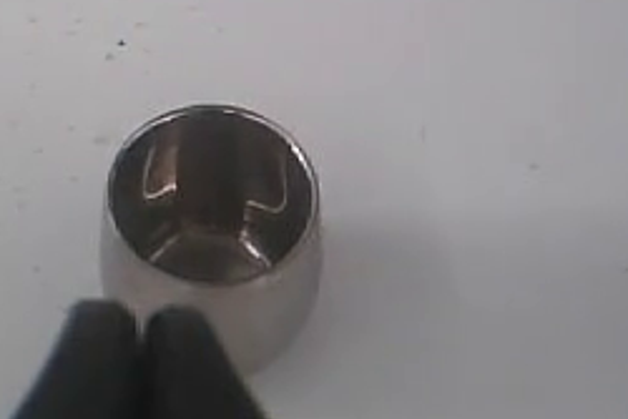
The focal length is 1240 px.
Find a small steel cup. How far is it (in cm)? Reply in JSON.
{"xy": [212, 204], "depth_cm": 43.5}
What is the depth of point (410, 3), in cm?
53.0
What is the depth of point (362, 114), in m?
0.494
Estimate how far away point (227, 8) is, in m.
0.533
